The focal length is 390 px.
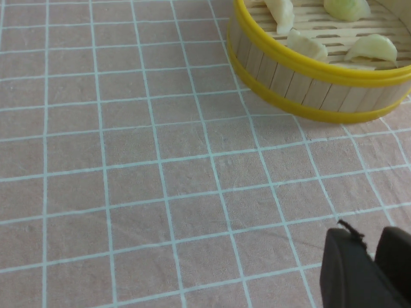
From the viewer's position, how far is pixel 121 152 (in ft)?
1.203

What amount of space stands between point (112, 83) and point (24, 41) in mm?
113

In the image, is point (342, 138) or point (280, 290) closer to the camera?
point (280, 290)

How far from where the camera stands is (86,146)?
0.366 m

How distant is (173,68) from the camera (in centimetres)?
44.2

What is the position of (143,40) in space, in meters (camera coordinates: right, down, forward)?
(-0.072, -0.133, 0.463)

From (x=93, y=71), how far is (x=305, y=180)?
249 millimetres

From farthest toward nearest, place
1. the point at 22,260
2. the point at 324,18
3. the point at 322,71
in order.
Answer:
the point at 324,18
the point at 322,71
the point at 22,260

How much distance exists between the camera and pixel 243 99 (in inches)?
16.72

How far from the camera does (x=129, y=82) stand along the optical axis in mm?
421

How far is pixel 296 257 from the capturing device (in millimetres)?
325

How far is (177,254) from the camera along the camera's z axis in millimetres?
314

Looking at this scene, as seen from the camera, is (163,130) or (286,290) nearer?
(286,290)

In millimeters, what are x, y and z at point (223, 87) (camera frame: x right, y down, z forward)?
(20, -74, 432)

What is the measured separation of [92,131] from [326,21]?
301mm

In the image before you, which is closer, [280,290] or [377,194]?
[280,290]

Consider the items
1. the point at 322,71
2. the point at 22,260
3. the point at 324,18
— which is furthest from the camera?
the point at 324,18

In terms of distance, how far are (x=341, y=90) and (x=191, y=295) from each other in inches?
9.34

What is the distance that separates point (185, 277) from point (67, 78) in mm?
243

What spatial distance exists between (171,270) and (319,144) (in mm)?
199

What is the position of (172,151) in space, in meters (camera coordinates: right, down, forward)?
(-0.031, -0.002, 0.374)

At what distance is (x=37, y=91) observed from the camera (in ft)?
1.306

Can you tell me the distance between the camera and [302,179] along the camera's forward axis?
1.223 feet
